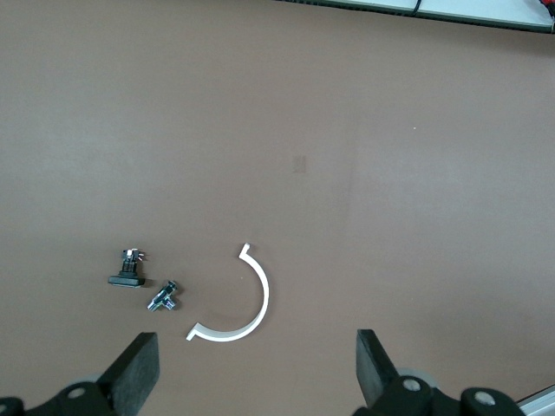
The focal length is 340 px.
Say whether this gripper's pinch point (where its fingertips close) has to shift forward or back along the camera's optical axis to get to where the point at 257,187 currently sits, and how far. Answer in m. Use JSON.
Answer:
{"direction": "forward", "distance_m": 0.427}

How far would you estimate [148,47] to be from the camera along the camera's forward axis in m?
0.581

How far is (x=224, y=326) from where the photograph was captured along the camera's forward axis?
59.8cm

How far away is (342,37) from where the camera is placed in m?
0.585

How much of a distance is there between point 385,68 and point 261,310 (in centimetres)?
47.9

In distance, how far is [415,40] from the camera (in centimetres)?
58.7

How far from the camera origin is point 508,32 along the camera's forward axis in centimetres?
58.8

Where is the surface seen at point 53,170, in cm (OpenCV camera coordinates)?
(-39.8, -7.3, 58.5)

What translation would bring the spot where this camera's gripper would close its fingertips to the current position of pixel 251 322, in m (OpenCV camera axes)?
(-0.040, 0.135, 0.431)

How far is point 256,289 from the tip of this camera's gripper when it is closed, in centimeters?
44.0

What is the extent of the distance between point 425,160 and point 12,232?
740 mm

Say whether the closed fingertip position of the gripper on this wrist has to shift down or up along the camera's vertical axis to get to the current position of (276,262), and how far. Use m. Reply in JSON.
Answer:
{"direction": "down", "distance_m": 0.027}

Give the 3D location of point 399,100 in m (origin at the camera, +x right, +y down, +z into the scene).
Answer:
(0.210, -0.196, 0.590)

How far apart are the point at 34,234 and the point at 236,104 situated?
42.4cm

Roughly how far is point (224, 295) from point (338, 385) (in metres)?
0.264

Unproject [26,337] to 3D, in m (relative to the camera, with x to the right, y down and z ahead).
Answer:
(-0.451, 0.224, 0.593)

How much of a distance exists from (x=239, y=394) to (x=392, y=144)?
0.525 m

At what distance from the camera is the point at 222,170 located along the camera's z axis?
1.934ft

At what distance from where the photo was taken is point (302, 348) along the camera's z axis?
60.1cm

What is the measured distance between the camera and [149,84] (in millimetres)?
583

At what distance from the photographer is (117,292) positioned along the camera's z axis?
593 mm

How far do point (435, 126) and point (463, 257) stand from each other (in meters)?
0.240
